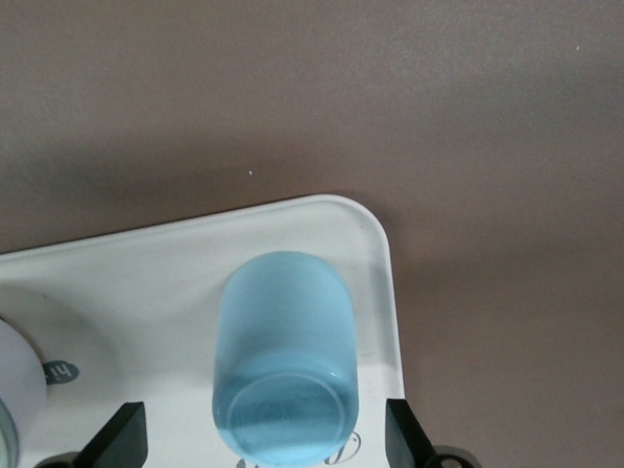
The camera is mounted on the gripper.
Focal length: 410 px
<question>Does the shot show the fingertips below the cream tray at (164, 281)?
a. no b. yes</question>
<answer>b</answer>
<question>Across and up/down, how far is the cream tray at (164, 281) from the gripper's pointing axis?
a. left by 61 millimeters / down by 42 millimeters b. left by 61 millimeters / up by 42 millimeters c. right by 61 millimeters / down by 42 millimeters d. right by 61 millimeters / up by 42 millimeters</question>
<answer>b</answer>
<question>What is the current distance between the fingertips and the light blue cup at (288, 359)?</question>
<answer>30 millimeters</answer>
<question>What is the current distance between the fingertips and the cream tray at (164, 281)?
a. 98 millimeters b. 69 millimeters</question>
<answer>a</answer>
